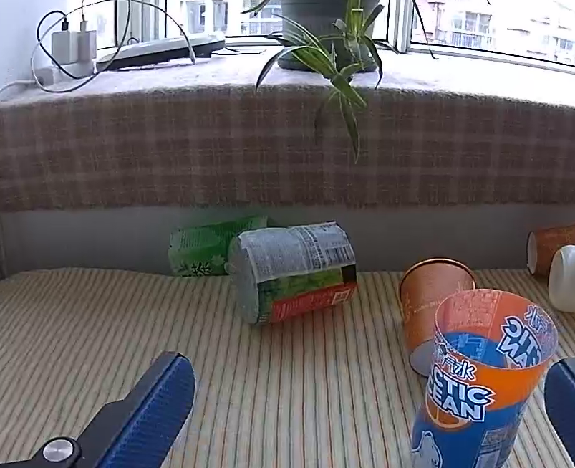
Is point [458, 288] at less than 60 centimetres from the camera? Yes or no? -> yes
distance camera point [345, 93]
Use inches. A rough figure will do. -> Depth: 15 inches.
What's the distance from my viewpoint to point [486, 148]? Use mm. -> About 462 millimetres.
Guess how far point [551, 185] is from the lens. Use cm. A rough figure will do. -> It's 48 centimetres away.
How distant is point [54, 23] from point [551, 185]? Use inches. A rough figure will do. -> My estimate is 30 inches.
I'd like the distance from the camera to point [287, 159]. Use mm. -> Looks like 474 millimetres.
